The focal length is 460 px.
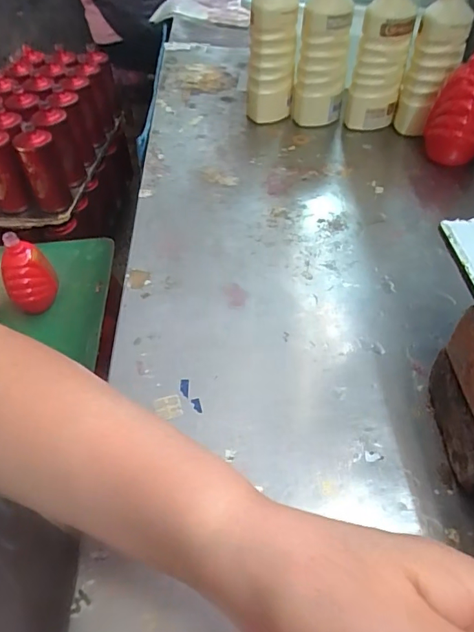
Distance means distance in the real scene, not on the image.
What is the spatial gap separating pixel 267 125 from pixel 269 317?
46.3cm

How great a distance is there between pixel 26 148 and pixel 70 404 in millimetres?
962

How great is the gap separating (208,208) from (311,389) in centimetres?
32.0

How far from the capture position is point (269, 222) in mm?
608

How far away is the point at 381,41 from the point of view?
67.3cm

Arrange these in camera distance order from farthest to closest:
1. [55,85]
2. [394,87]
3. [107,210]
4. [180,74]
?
1. [107,210]
2. [55,85]
3. [180,74]
4. [394,87]

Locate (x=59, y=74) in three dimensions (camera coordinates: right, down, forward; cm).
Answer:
(-47.7, -65.0, 125.5)

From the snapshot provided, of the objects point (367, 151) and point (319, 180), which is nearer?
point (319, 180)

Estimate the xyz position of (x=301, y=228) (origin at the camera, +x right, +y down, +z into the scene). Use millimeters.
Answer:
(84, -113, 600)

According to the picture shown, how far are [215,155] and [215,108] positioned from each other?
6.53 inches

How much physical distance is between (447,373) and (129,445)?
0.276 metres

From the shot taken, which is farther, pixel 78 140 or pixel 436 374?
pixel 78 140

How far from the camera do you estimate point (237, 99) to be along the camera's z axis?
2.870 ft

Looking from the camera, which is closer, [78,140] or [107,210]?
[78,140]

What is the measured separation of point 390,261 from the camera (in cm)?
54.9

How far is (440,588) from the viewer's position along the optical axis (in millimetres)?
165

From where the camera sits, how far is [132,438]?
0.773 feet

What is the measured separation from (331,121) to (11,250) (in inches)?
25.56

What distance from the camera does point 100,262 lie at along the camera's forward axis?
1105 mm

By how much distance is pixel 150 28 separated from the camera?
1.298 meters

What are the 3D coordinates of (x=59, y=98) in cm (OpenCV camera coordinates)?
(-44.8, -55.0, 117.9)

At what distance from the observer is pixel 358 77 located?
2.442 feet

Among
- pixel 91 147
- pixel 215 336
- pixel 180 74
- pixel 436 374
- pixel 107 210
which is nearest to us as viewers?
pixel 436 374
